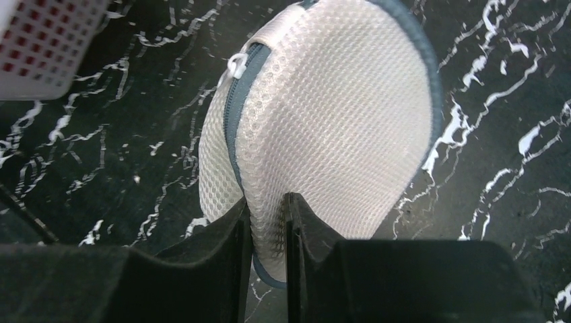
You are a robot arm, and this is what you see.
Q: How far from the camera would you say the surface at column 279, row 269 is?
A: Depth: 149 millimetres.
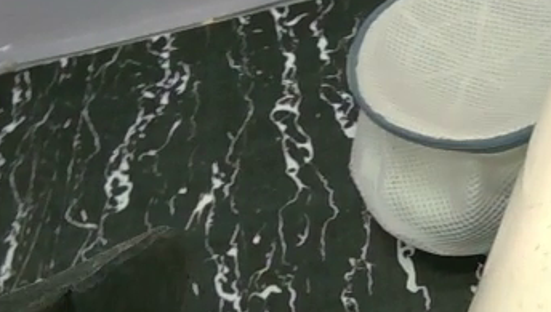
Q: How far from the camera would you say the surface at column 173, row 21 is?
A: Depth: 743 millimetres.
